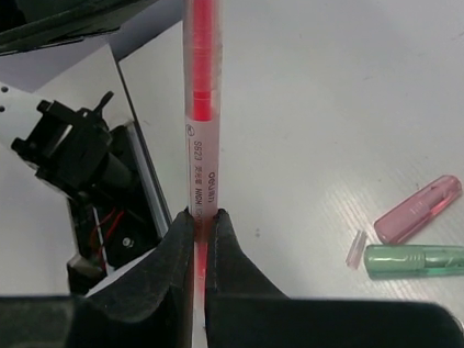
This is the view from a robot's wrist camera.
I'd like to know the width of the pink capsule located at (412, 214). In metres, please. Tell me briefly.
0.026 m or so.

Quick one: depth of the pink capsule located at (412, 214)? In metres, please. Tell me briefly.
Roughly 0.377 m from the viewpoint.

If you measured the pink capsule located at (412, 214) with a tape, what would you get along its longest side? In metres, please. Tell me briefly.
I'd guess 0.087 m.

